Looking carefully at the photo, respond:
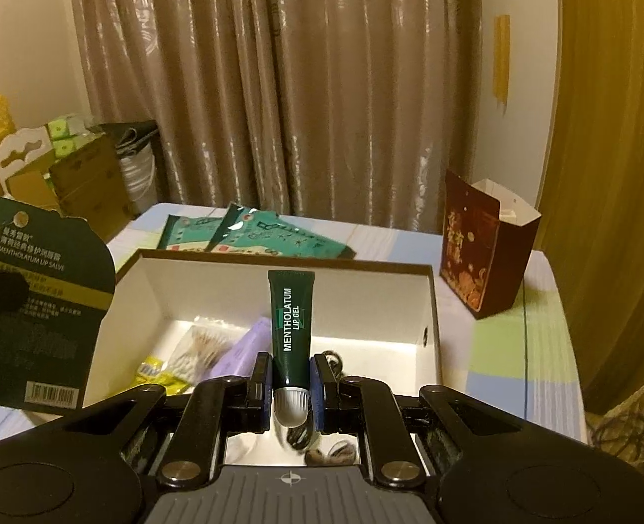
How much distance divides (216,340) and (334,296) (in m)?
0.154

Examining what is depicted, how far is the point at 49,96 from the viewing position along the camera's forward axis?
142.8 cm

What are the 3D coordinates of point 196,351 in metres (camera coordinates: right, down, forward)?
(-0.145, 0.104, 0.410)

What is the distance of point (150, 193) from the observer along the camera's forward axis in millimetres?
1608

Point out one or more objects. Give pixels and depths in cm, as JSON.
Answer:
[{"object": "box", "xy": [432, 317], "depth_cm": 33.6}, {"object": "lip gel tube", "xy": [291, 327], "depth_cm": 13.5}, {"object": "backing card", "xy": [26, 307], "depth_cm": 15.3}]

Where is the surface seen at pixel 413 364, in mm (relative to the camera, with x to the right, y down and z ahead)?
(107, 118, 415)

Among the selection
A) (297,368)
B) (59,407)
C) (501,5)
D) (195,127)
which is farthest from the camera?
(195,127)

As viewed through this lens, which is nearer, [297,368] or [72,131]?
[297,368]

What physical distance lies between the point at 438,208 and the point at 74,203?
1.394m

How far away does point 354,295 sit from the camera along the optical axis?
40.8 centimetres

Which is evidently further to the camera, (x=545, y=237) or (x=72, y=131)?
(x=72, y=131)

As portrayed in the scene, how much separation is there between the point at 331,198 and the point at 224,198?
19.81 inches

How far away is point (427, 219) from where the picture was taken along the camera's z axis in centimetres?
152.3

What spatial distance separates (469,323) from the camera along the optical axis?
466 mm

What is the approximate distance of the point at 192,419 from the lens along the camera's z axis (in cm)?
7.0

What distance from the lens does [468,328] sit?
18.03 inches

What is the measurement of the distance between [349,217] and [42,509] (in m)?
1.662

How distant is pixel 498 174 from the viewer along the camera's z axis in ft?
2.895
